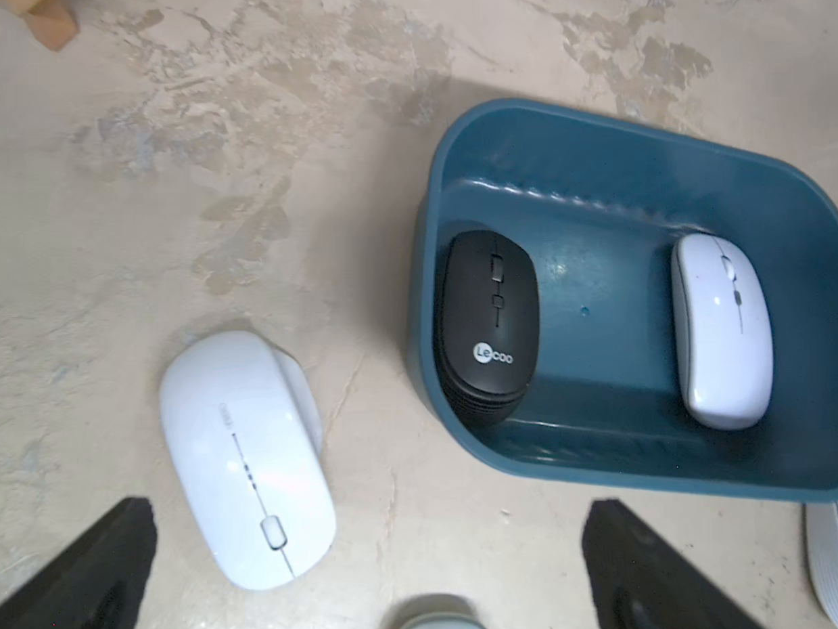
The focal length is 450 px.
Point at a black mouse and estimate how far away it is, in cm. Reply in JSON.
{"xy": [488, 300], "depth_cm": 23.4}
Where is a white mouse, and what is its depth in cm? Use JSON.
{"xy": [241, 416], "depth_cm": 19.8}
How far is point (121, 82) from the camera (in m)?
0.252
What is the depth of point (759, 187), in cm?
26.0
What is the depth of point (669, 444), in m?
0.266
